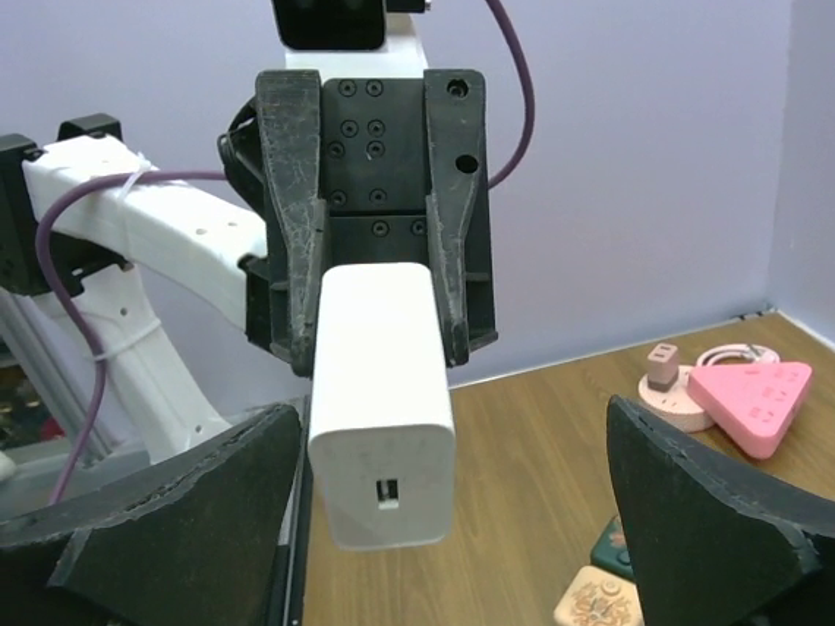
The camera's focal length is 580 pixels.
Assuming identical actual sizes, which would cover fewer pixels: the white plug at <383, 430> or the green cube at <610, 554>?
the green cube

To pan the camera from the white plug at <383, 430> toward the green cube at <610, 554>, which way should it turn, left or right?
right

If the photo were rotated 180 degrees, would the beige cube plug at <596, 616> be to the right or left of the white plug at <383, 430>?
left

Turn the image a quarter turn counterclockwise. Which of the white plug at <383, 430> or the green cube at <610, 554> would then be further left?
the white plug

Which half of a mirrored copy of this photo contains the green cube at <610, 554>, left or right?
left

